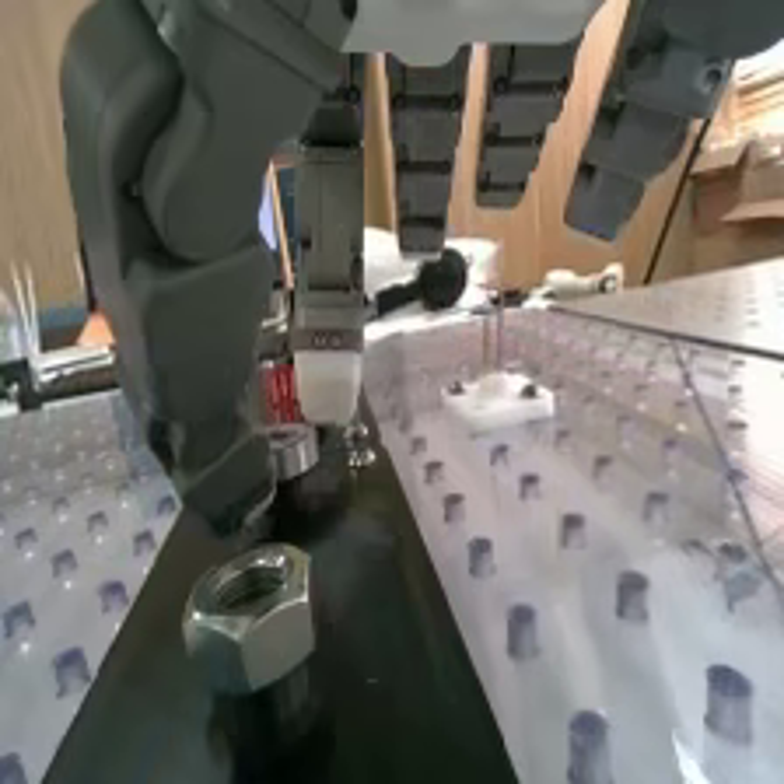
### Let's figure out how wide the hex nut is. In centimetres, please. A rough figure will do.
2

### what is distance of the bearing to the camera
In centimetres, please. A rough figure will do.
13

